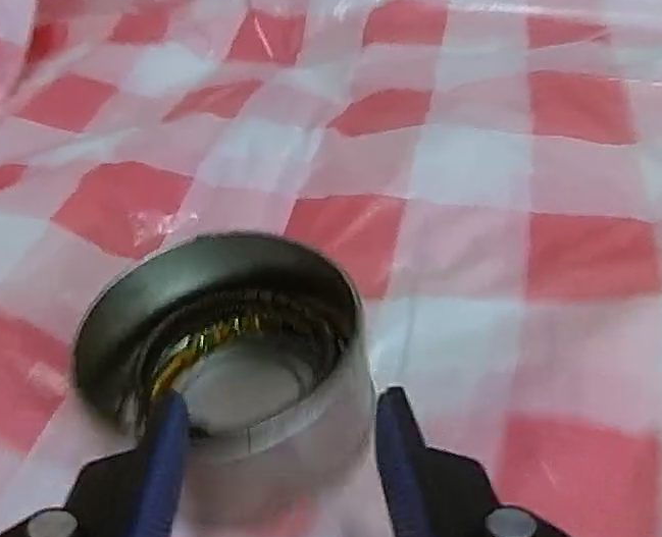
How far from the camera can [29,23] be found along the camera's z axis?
428 mm

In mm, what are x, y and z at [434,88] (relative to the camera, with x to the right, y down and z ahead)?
(61, -104, 351)

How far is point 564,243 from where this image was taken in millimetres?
249

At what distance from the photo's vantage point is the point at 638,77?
317 millimetres

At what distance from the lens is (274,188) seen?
1.002ft

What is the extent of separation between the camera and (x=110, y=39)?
459 millimetres

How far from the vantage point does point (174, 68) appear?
0.426 metres

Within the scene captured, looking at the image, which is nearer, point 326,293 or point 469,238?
point 326,293

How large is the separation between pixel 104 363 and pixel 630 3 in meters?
0.419

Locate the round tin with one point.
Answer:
[222,358]

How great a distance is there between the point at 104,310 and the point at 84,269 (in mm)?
70

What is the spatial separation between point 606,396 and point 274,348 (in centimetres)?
12.0

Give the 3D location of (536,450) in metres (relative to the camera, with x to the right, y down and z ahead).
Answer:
(0.065, 0.057, 0.185)

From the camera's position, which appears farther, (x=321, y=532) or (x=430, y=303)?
(x=430, y=303)

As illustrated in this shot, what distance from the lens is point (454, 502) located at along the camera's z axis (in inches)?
3.44

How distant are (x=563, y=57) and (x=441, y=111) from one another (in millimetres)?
92

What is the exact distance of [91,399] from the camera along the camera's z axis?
187 millimetres

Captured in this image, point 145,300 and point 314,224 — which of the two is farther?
point 314,224
